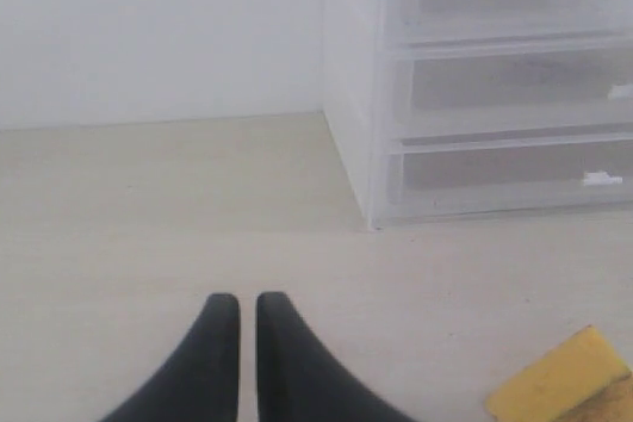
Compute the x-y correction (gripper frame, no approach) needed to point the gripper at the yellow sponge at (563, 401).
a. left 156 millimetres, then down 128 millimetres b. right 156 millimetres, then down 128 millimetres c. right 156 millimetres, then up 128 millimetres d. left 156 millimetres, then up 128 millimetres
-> b
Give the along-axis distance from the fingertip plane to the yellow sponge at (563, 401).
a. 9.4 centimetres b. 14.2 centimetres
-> b
